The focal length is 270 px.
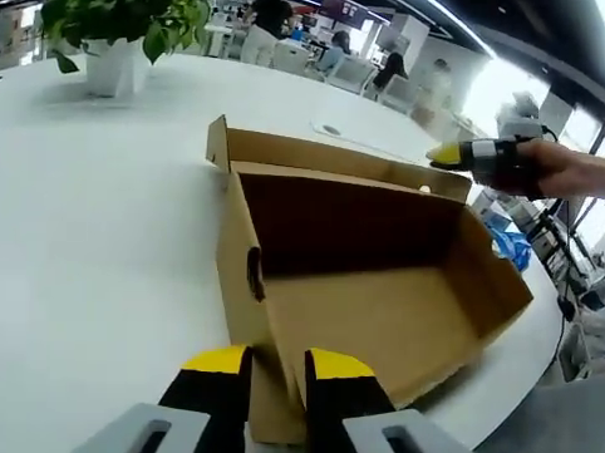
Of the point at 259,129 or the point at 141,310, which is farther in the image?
the point at 259,129

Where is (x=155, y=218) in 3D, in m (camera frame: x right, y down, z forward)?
(-0.139, -0.007, 0.223)

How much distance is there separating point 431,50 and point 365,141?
18.233 ft

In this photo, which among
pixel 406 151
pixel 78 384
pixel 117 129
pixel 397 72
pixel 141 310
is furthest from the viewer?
pixel 397 72

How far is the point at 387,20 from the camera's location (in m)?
4.166

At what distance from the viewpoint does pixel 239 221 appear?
0.138 metres

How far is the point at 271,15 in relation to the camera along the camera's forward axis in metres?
1.961

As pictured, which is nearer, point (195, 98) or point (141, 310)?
point (141, 310)

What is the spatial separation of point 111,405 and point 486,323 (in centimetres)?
34.7

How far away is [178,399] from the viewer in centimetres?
6.3

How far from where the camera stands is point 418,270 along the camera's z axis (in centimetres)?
27.7

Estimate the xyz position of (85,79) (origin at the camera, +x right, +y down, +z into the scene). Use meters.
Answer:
(-0.529, -0.373, 0.415)

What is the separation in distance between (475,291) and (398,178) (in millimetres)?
198

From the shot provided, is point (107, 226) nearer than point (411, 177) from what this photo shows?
Yes

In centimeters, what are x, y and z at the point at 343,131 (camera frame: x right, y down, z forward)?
(9.7, -21.9, 58.1)

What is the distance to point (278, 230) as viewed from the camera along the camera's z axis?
19.9cm

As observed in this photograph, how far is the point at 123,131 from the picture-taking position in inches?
12.12

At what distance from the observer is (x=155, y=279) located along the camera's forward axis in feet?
0.597

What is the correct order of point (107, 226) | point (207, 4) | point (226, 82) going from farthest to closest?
1. point (226, 82)
2. point (207, 4)
3. point (107, 226)

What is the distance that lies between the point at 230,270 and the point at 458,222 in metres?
0.260

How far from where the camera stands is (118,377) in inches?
4.70

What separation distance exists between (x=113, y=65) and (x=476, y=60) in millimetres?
5541

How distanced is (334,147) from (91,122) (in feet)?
1.260
